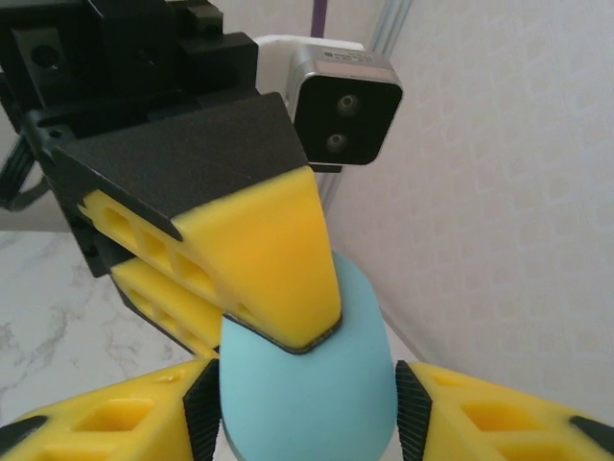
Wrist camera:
[INFO] the point at (29, 403) depth from viewpoint (m): 0.371
[INFO] depth diff the point at (98, 312) - the point at (99, 15) (m): 0.405
[INFO] the point at (531, 285) vs the point at (201, 337) farther: point at (531, 285)
[INFO] the point at (99, 15) distance from the point at (29, 403) (m): 0.428
[INFO] the point at (201, 337) / the point at (104, 320) distance (m): 0.459
[INFO] lens-to-point at (104, 320) distance (m): 0.486
